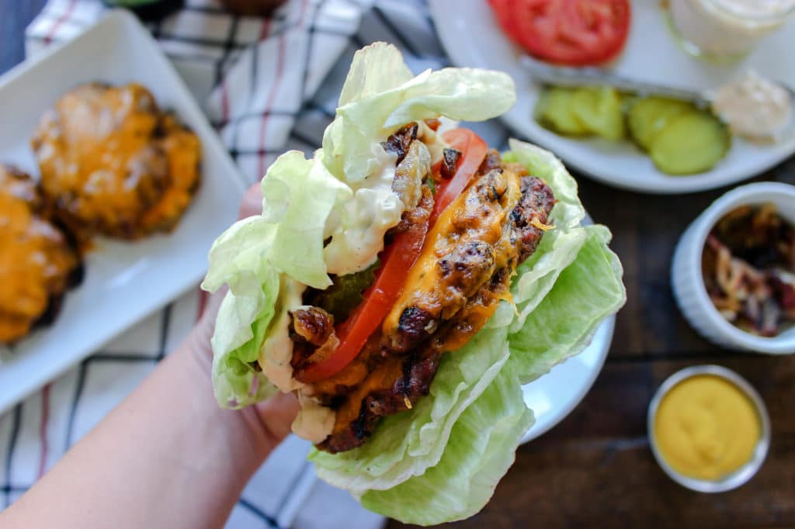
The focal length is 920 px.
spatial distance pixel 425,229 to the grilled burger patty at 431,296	2cm.
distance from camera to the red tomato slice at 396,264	26cm.
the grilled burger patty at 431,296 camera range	26cm.
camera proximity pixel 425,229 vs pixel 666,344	Pixel 425,229.
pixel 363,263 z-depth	26cm.
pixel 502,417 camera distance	27cm.
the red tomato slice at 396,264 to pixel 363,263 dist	1cm.
